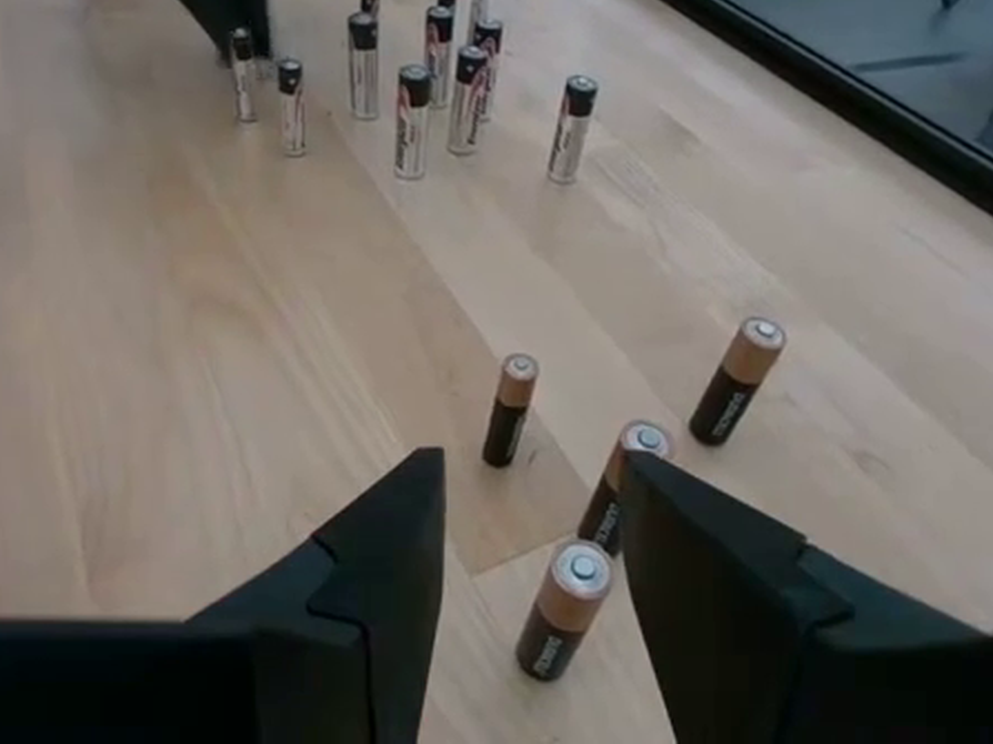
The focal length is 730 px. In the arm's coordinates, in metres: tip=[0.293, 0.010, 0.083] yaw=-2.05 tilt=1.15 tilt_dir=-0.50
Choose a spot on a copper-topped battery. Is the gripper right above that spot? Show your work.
Copper-topped battery: at (565, 607)
Where the gripper would land: (492, 697)
Gap right in the picture ≈ 0.012 m
Gap up in the picture ≈ 0.004 m
Picture right, in the arm's axes = (cos(yaw), sin(yaw)) = (cos(-2.05), sin(-2.05)) = (-0.461, -0.887)
Picture up, in the arm's axes = (-sin(yaw), cos(yaw)) = (0.887, -0.461)
Move = gap right · picture right + gap up · picture up = 0.012 · (-0.461, -0.887) + 0.004 · (0.887, -0.461) = (-0.002, -0.012) m
Goal = tip + move = (0.293, 0.010) + (-0.002, -0.012) = (0.291, -0.002) m
Distance to move = √((-0.002)² + (-0.012)²) = 0.012 m
Lined up (within 0.02 m)? 0.012 < 0.02, so yes
